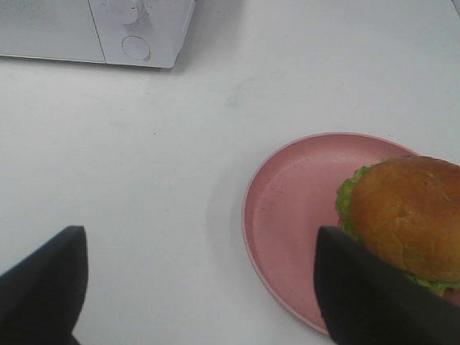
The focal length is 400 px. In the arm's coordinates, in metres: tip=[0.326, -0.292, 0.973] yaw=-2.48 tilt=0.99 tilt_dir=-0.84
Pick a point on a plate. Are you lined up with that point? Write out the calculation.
Plate: at (291, 214)
Spot straight below the gripper: below the picture
Gap right in the picture ≈ 0.068 m
Gap up in the picture ≈ 0.131 m
Picture right, in the arm's axes = (cos(yaw), sin(yaw)) = (cos(-2.48), sin(-2.48)) = (-0.789, -0.614)
Picture up, in the arm's axes = (-sin(yaw), cos(yaw)) = (0.614, -0.789)
Move = gap right · picture right + gap up · picture up = 0.068 · (-0.789, -0.614) + 0.131 · (0.614, -0.789) = (0.027, -0.145) m
Goal = tip + move = (0.326, -0.292) + (0.027, -0.145) = (0.353, -0.437) m
Distance to move = √(0.027² + (-0.145)²) = 0.147 m
Lined up (within 0.02 m)? 0.147 ≥ 0.02, so no
